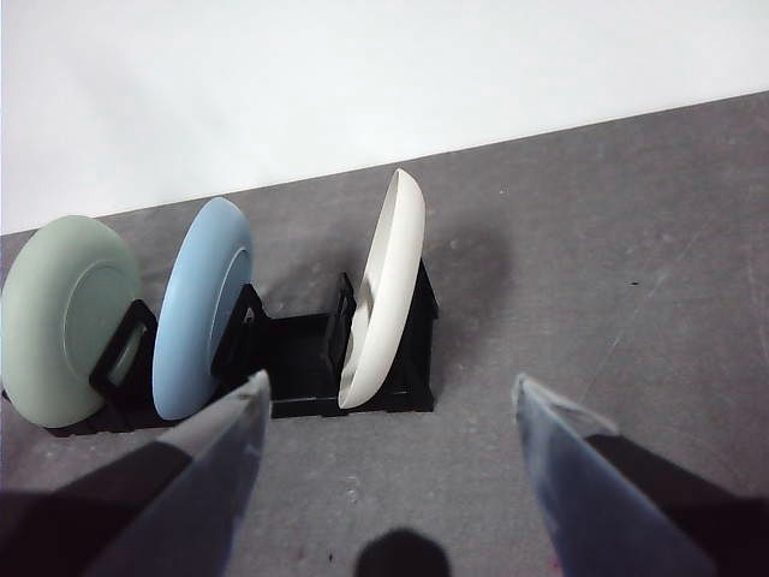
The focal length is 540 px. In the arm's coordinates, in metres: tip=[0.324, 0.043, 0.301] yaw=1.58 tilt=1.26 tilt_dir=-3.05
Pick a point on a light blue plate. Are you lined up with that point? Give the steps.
Light blue plate: pixel (212, 267)
Going straight down, the gripper lands: below the image
Gap right in the image ≈ -0.171 m
Gap up in the image ≈ 0.244 m
Image right, in the arm's axes = (cos(yaw), sin(yaw)) = (cos(1.58), sin(1.58)) = (-0.009, 1.000)
Image up, in the arm's axes = (-sin(yaw), cos(yaw)) = (-1.000, -0.009)
Move = gap right · image right + gap up · image up = -0.171 · (-0.009, 1.000) + 0.244 · (-1.000, -0.009) = (-0.242, -0.173) m
Goal = tip + move = (0.324, 0.043) + (-0.242, -0.173) = (0.082, -0.130) m
Distance to move = √((-0.242)² + (-0.173)²) = 0.297 m
Lined up (within 0.02 m)? 0.297 ≥ 0.02, so no
